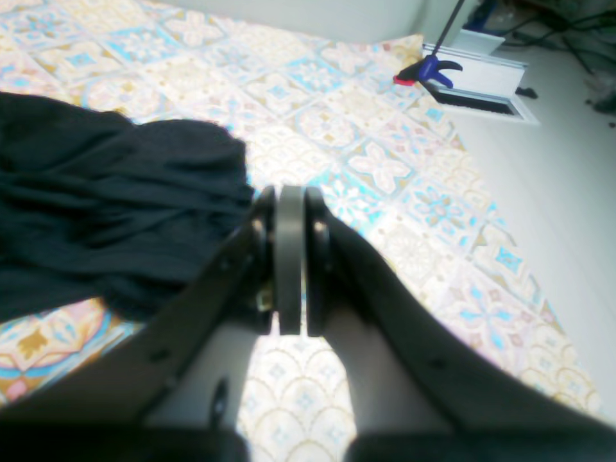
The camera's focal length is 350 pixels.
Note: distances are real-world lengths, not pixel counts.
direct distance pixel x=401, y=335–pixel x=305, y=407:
21.7 cm
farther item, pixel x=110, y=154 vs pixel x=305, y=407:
pixel x=110, y=154
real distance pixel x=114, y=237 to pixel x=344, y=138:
29.8 cm
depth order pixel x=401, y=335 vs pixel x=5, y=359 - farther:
pixel x=5, y=359
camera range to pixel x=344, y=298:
8.4 cm
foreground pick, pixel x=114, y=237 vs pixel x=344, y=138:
pixel x=114, y=237
